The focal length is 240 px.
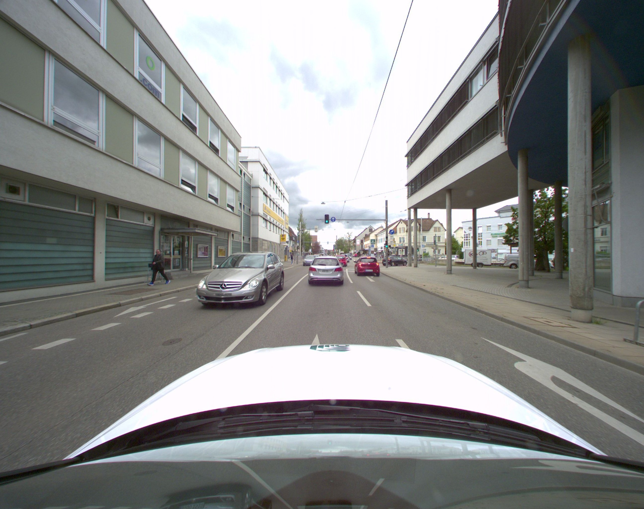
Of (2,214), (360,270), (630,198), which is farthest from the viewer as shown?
(360,270)

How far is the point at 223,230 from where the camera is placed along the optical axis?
72.1 feet

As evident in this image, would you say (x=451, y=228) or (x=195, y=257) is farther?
(x=451, y=228)

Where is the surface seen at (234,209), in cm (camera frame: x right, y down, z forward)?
(-877, -414, 2305)

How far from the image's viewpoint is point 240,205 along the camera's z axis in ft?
88.8

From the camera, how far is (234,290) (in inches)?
279

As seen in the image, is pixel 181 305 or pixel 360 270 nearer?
pixel 181 305

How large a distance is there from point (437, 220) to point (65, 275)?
3039 inches

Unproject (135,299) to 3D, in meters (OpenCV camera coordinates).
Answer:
(-6.37, 1.53, 8.01)

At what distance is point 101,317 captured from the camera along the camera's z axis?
606 centimetres

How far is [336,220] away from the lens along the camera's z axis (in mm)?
27750

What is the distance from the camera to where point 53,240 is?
850 cm

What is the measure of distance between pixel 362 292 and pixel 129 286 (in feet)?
34.2

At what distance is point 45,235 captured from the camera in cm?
827

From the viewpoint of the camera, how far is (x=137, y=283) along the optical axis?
12.0 metres

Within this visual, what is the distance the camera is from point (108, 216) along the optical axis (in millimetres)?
10593

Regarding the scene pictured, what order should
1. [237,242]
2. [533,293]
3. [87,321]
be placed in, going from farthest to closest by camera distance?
[237,242]
[533,293]
[87,321]

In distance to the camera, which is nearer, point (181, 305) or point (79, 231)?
point (181, 305)

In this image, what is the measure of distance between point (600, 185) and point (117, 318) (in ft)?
51.2

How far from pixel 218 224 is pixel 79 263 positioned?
10202 millimetres

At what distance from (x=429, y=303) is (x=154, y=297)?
977cm

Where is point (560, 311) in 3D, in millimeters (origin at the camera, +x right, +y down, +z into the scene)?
(6923, 1692, 7141)

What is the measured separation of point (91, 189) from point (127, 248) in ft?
11.7
